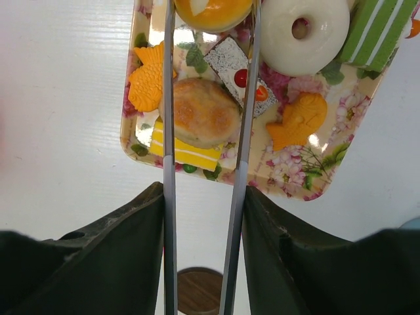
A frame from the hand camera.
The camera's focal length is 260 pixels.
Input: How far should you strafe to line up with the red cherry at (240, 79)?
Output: right: 2.6 cm
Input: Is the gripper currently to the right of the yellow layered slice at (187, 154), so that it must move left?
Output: yes
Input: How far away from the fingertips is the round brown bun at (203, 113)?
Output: roughly 6.9 cm
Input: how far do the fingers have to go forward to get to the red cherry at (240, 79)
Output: roughly 8.3 cm
